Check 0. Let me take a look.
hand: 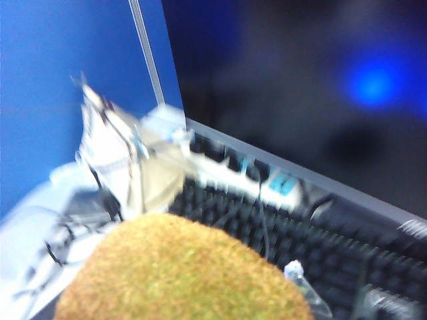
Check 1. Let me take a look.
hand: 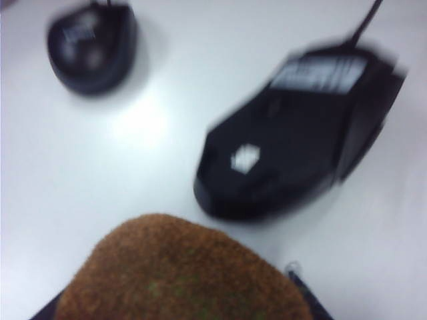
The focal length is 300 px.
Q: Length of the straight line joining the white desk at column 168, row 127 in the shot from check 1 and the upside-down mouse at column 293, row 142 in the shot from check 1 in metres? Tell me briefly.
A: Best guess: 0.094 meters.
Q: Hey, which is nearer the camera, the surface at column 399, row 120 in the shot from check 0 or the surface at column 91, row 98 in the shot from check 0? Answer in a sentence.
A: I'd say the surface at column 399, row 120 in the shot from check 0.
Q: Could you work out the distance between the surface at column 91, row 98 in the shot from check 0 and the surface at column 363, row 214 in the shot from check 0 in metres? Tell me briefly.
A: Estimated: 0.463 meters.
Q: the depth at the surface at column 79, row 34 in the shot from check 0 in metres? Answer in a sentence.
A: I'd say 0.511 meters.
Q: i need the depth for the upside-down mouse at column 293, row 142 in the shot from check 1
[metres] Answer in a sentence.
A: I'd estimate 0.115 meters.
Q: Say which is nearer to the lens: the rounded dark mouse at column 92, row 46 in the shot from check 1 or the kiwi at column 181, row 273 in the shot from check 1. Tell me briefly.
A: The kiwi, it seems.
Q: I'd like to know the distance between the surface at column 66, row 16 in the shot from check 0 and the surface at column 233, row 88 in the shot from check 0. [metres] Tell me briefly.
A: About 0.330 meters.
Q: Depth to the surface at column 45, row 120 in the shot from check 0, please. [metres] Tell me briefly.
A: About 0.518 meters from the camera.
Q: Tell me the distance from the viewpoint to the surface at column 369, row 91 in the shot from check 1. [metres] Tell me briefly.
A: 0.125 meters, roughly.
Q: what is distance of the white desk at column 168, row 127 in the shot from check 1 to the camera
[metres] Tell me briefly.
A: Looks like 0.186 meters.
